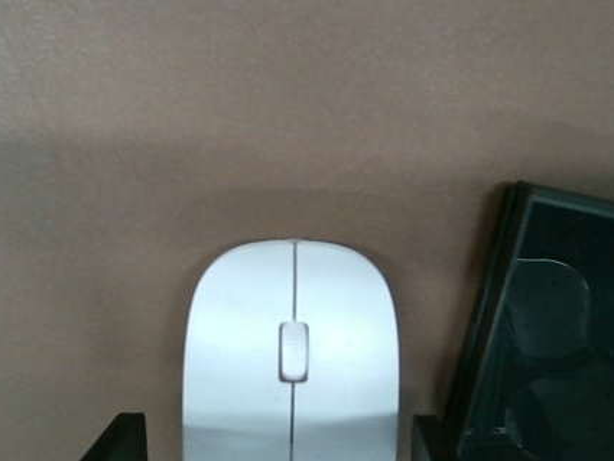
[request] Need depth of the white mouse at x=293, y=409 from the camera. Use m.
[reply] 0.142
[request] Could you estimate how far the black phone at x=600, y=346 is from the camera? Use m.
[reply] 0.152
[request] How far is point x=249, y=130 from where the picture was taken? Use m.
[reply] 0.150
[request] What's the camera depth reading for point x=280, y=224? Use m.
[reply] 0.155
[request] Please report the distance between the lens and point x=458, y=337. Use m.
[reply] 0.163
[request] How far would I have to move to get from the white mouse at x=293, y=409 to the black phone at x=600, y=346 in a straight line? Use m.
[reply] 0.086
